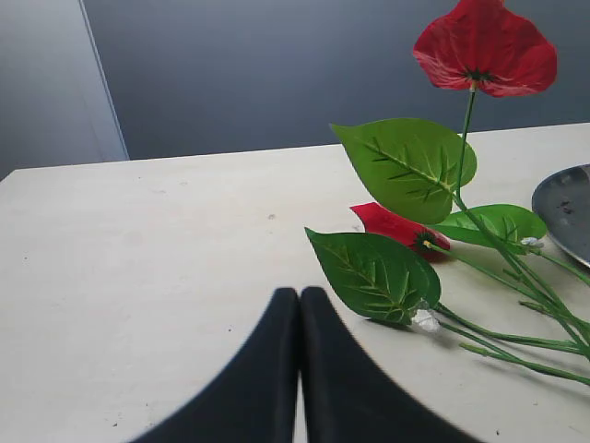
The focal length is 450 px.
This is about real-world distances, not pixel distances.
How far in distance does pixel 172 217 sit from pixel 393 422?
0.519m

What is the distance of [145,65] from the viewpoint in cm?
97.8

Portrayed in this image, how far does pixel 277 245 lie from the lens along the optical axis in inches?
19.11

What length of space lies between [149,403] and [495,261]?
32.8 cm

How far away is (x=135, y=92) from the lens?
3.301ft

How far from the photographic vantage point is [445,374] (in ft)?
1.081

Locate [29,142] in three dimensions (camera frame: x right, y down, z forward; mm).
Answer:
(-579, -128, 1008)

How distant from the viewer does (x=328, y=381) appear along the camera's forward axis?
0.245 ft

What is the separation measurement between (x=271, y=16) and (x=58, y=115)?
50.4cm

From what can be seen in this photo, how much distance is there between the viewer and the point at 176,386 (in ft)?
1.112

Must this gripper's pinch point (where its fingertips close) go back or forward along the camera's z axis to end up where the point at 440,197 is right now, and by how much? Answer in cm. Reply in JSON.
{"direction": "forward", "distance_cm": 23.4}

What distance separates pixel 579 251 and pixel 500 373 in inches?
7.13

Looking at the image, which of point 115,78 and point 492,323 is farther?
point 115,78

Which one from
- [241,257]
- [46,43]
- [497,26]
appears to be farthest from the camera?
[46,43]

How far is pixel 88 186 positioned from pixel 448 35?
52.5cm

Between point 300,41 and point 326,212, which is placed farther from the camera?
point 300,41

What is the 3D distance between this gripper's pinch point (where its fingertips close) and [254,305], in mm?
296

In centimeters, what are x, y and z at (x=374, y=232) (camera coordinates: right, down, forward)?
(7.6, 2.9, 42.6)

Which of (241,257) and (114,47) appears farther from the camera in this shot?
(114,47)

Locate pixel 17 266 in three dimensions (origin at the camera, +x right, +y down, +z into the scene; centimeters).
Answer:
(-29.6, 7.0, 49.1)

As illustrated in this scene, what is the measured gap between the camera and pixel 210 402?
67 mm

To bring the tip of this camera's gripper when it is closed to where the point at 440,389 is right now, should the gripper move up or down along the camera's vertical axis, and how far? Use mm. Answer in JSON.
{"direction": "down", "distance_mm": 99}

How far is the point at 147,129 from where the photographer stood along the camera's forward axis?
104.9 cm

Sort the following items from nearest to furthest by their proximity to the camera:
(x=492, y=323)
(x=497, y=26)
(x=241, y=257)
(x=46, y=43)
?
(x=497, y=26)
(x=492, y=323)
(x=241, y=257)
(x=46, y=43)

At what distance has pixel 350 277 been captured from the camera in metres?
0.349

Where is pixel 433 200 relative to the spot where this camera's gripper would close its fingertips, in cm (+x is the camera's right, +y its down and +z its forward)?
(10.8, -3.2, 23.5)

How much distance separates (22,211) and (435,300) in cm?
52.7
